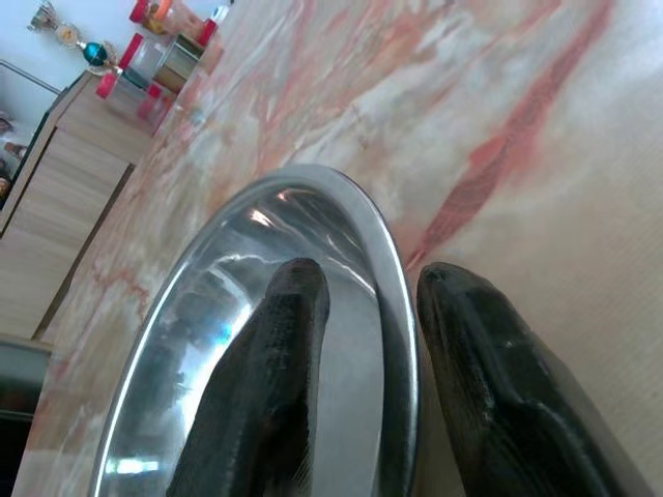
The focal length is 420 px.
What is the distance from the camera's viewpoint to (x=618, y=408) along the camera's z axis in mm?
80

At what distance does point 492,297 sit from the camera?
0.083 meters

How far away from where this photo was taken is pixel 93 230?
1.068 metres

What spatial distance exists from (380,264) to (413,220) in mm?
43

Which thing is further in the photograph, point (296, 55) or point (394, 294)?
point (296, 55)

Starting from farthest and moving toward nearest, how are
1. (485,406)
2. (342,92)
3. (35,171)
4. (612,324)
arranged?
1. (35,171)
2. (342,92)
3. (612,324)
4. (485,406)

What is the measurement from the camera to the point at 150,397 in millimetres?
195

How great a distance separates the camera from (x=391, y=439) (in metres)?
0.076

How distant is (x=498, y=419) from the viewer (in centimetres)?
6.1

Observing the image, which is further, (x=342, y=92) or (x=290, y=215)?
(x=342, y=92)

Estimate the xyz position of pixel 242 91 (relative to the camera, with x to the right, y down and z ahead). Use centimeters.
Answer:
(-8.5, -15.0, 40.8)

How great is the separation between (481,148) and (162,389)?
0.174m

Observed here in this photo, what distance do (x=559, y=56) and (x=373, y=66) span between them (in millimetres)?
110

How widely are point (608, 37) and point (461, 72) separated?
5.3cm

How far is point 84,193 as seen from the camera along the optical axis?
3.309 ft

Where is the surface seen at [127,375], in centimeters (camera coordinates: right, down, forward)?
(-9.5, 6.1, 19.6)

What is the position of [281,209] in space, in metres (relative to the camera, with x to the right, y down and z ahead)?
(-0.020, -0.014, 0.171)

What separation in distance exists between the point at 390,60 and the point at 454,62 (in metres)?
0.049

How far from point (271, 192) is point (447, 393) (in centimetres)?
11.3

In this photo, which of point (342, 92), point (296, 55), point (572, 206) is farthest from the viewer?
point (296, 55)

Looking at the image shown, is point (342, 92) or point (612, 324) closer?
point (612, 324)

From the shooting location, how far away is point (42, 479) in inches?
15.82

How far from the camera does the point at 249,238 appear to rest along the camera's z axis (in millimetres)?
184
